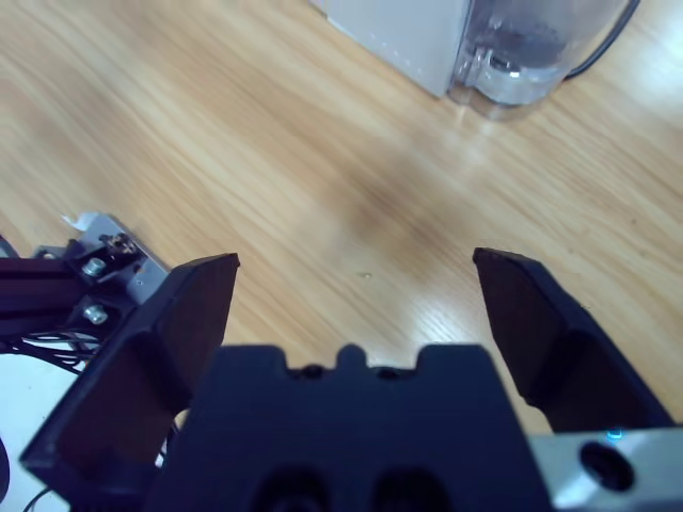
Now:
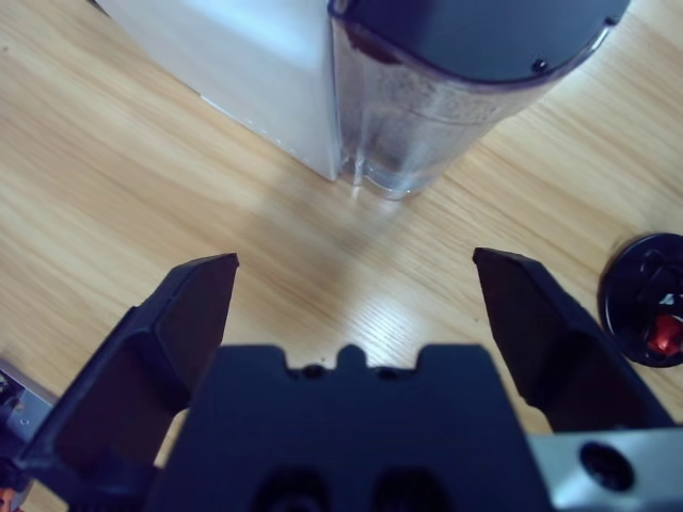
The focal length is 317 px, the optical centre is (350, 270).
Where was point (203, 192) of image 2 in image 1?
[319, 105]
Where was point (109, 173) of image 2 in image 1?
[243, 84]
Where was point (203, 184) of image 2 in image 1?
[320, 97]
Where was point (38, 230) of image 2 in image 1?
[179, 129]
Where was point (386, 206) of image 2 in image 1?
[491, 127]
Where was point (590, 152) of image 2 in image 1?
out of view
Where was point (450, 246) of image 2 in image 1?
[552, 172]
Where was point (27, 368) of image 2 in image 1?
[152, 244]
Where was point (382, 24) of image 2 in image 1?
out of view
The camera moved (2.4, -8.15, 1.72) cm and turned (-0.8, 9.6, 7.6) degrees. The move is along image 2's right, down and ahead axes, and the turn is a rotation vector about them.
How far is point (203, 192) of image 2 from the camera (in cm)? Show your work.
Match in image 1: (319, 105)
Lens distortion: small
Without the rotation = (319, 105) rotated by (0.8, -9.6, -7.6) degrees = (240, 102)
Shift in y = 102 - 192 = -90 px
Pixels from centre = 102 - 270 = -168 px
Depth = (focal length × move down - pixels from centre × move ahead) / shift = (317 × (-8.15) - (-168) × 1.72) / (-90) = (-2583.55 - (-288.96)) / (-90) = -2294.59 / (-90) = 25.5 cm
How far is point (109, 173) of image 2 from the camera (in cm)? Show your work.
Match in image 1: (243, 84)
Lens distortion: small
Without the rotation = (243, 84) rotated by (0.8, -9.6, -7.6) degrees = (151, 83)
Shift in y = 83 - 173 = -90 px
Pixels from centre = 83 - 270 = -187 px
Depth = (focal length × move down - pixels from centre × move ahead) / shift = (317 × (-8.15) - (-187) × 1.72) / (-90) = (-2583.55 - (-321.64)) / (-90) = -2261.91 / (-90) = 25.1 cm
